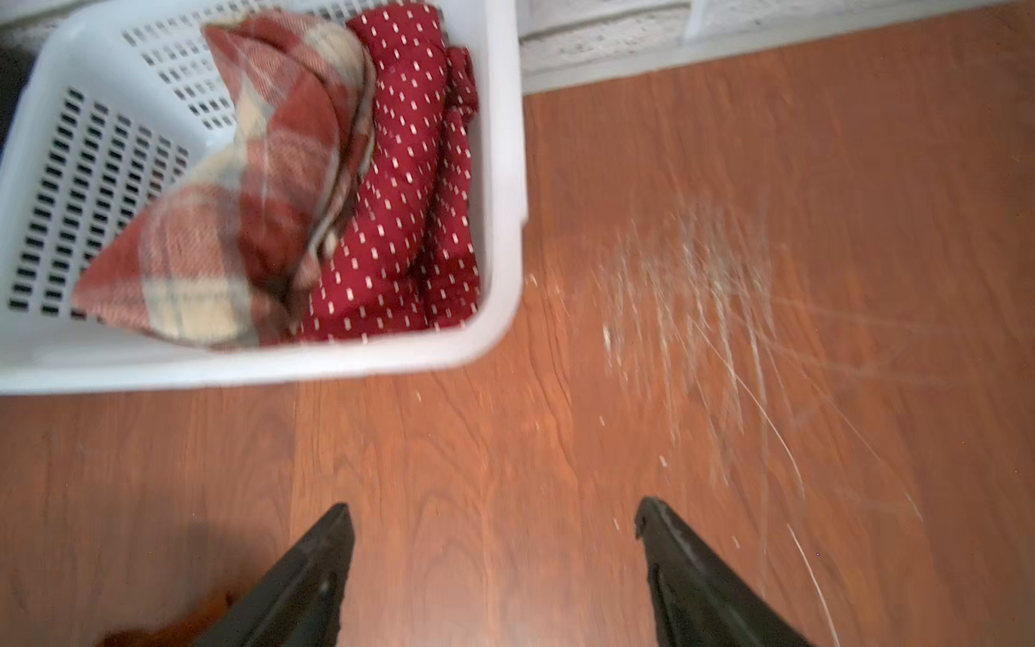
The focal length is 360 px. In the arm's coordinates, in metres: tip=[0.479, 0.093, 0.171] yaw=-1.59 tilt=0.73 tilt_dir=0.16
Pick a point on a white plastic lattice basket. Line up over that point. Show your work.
White plastic lattice basket: pixel (124, 109)
Where the gripper would land: (543, 463)
Gap right in the image ≈ -0.333 m
Gap up in the image ≈ 0.251 m
Image right, in the arm's axes = (cos(yaw), sin(yaw)) = (cos(-1.59), sin(-1.59)) = (-0.019, -1.000)
Image up, in the arm's axes = (-sin(yaw), cos(yaw)) = (1.000, -0.019)
Move = gap right · image right + gap up · image up = -0.333 · (-0.019, -1.000) + 0.251 · (1.000, -0.019) = (0.257, 0.328) m
New position = tip + move = (0.479, 0.093) + (0.257, 0.328) = (0.736, 0.421) m
Distance to move = √(0.257² + 0.328²) = 0.417 m
Lined up to begin with (within 0.02 m)? 0.417 ≥ 0.02, so no
